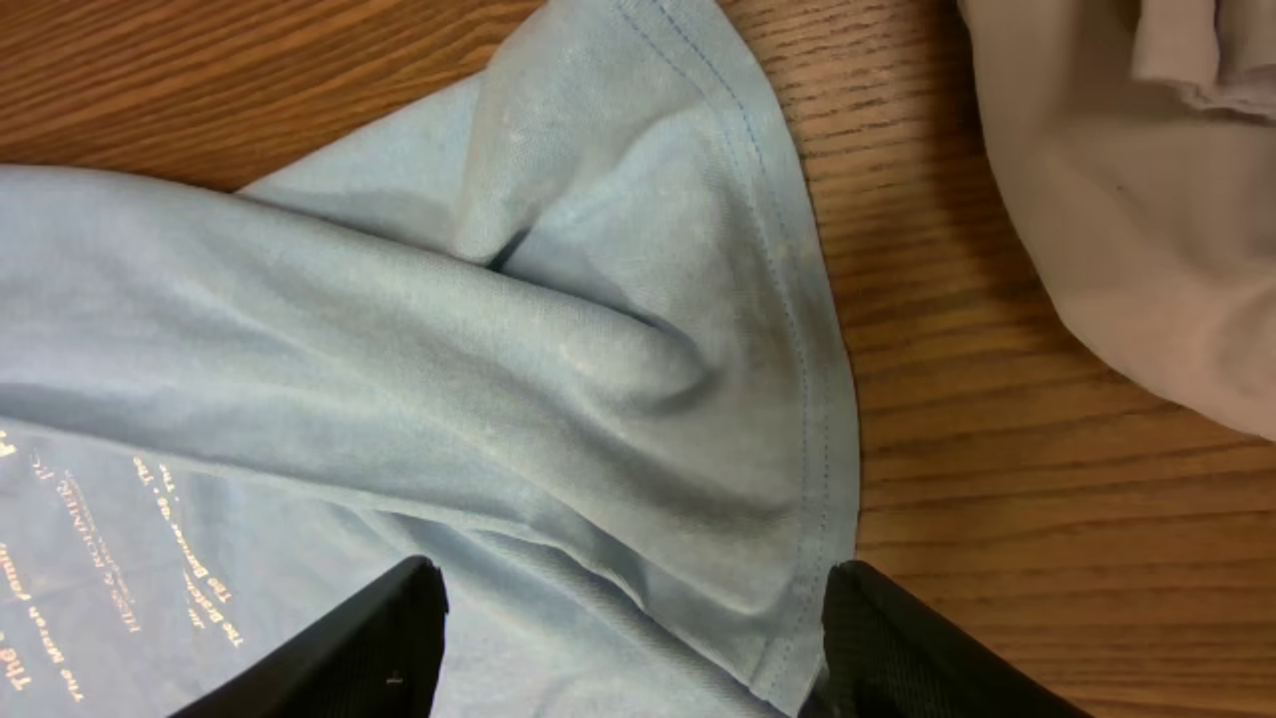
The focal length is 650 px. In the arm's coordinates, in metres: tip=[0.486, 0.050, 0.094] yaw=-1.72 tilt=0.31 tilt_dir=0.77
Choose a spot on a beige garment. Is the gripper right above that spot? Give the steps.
Beige garment: pixel (1137, 176)
Going straight down, the gripper lands at: (714, 408)
Gap right in the picture: about 0.073 m
Gap up in the picture: about 0.060 m
Picture right, in the arm's axes = (cos(yaw), sin(yaw)) = (cos(-1.72), sin(-1.72)) = (-0.149, -0.989)
Picture up, in the arm's axes = (-sin(yaw), cos(yaw)) = (0.989, -0.149)
Move = gap right * picture right + gap up * picture up = 0.073 * (-0.149, -0.989) + 0.060 * (0.989, -0.149) = (0.048, -0.081) m
Goal = tip + move = (0.486, 0.050) + (0.048, -0.081) = (0.534, -0.031) m
Length of the move = sqrt(0.048^2 + (-0.081)^2) = 0.094 m
Lined up (within 0.02 m)? 0.094 >= 0.02, so no
